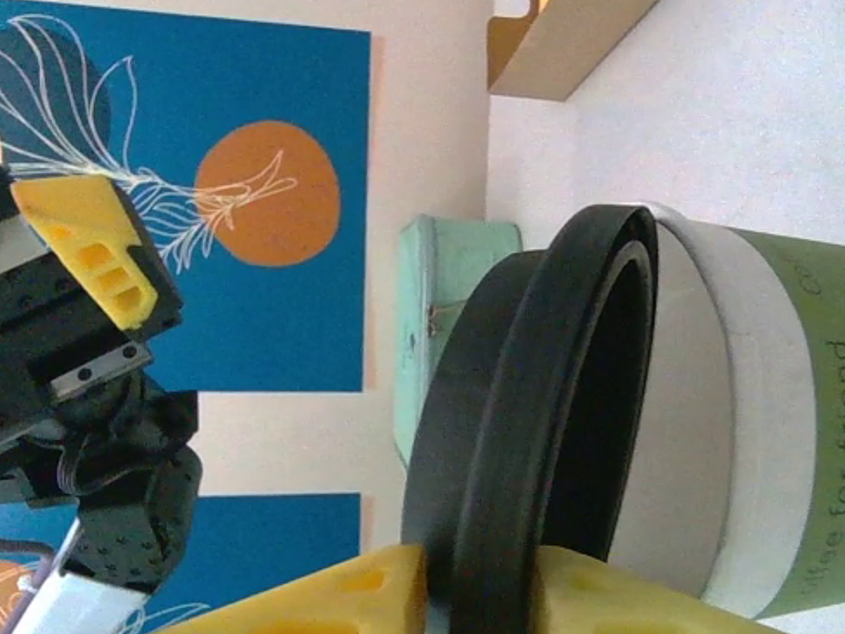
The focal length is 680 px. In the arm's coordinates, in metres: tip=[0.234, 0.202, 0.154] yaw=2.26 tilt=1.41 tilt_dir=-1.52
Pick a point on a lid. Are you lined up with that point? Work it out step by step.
Lid: pixel (511, 491)
Spot straight below the gripper: (749, 567)
Error right in the image ~ 0.019 m (measured parallel to the ground, though from here the point appears left of the landing spot)
Error up in the image ~ 0.014 m
Image right, in the arm's axes = (cos(yaw), sin(yaw)) = (cos(2.26), sin(2.26)) = (-0.636, 0.772)
Image up, in the arm's axes = (-sin(yaw), cos(yaw)) = (-0.772, -0.636)
Move = error right * image right + error up * image up = 0.019 * (-0.636, 0.772) + 0.014 * (-0.772, -0.636) = (-0.023, 0.006) m
New position = tip + move = (0.234, 0.202) + (-0.023, 0.006) = (0.211, 0.208) m
Length of the move = sqrt((-0.023)**2 + 0.006**2) = 0.024 m
Lined up (within 0.02 m)? 0.024 >= 0.02, so no
